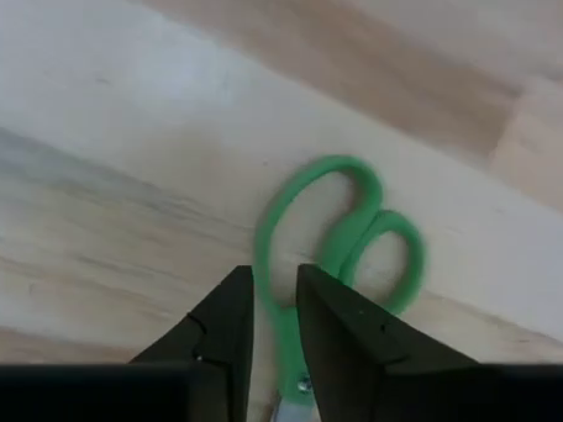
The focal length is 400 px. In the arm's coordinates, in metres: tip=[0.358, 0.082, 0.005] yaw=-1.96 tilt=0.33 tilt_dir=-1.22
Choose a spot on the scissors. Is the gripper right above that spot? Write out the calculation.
Scissors: at (341, 236)
Going straight down, the gripper lands at: (264, 270)
Offset right in the image ~ 0.024 m
Offset up in the image ~ 0.011 m
Image right, in the arm's axes = (cos(yaw), sin(yaw)) = (cos(-1.96), sin(-1.96)) = (-0.379, -0.925)
Image up, in the arm's axes = (-sin(yaw), cos(yaw)) = (0.925, -0.379)
Move = offset right * image right + offset up * image up = 0.024 * (-0.379, -0.925) + 0.011 * (0.925, -0.379) = (0.001, -0.026) m
Goal = tip + move = (0.358, 0.082) + (0.001, -0.026) = (0.359, 0.056) m
Length of the move = sqrt(0.001**2 + (-0.026)**2) = 0.026 m
Lined up (within 0.02 m)? 0.026 >= 0.02, so no
